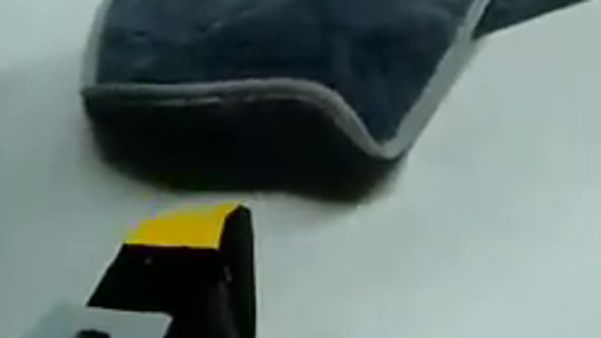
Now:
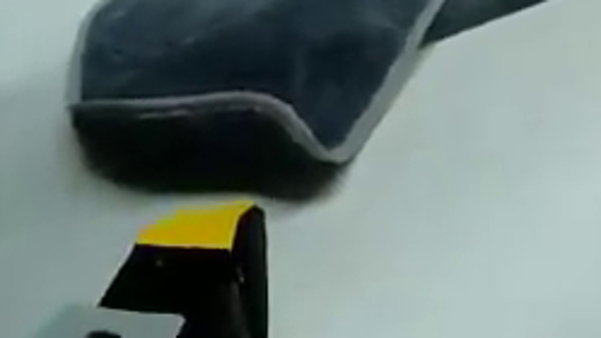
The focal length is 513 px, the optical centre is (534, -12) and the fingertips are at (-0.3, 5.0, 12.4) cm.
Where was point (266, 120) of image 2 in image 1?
[311, 109]
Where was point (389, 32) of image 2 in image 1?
[440, 22]
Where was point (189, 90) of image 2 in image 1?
[220, 76]
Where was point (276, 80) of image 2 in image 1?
[316, 69]
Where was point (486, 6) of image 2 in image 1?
out of view
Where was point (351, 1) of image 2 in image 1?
out of view
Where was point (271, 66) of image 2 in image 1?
[310, 54]
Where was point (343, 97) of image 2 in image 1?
[391, 89]
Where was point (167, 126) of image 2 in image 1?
[193, 114]
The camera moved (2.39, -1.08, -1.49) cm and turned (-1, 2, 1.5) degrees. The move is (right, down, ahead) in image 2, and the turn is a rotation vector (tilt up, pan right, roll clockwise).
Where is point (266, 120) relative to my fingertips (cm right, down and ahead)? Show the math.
In image 1: (311, 109)
Lens distortion: too large to triangulate
Estimated depth: about 19.7 cm
Right of the camera: about -11.7 cm
Down from the camera: about 5.8 cm
From the fingertips = (right, down, depth) - fingertips = (-11.7, 5.8, 19.7) - (-0.3, 5.0, 12.4) = (-11.4, 0.8, 7.3) cm
Between the fingers? no
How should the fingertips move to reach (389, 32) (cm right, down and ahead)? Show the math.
In image 1: (440, 22)
Lens distortion: too large to triangulate
Estimated depth: about 29.8 cm
Right of the camera: about -8.6 cm
Down from the camera: about 2.6 cm
From the fingertips = (right, down, depth) - fingertips = (-8.6, 2.6, 29.8) - (-0.3, 5.0, 12.4) = (-8.3, -2.4, 17.4) cm
Between the fingers? no
